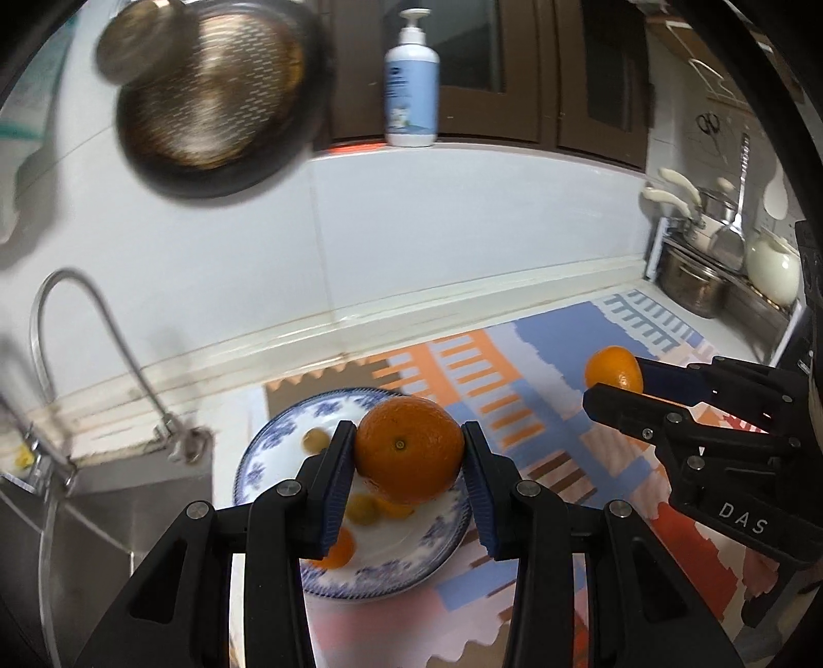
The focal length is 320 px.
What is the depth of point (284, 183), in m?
0.272
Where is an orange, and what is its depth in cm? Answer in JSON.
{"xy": [407, 441], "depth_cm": 10.0}
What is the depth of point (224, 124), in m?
0.181
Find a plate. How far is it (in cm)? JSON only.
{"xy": [398, 553], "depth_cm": 20.7}
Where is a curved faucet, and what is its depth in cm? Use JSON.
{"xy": [186, 441], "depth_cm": 28.4}
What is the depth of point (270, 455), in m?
0.277
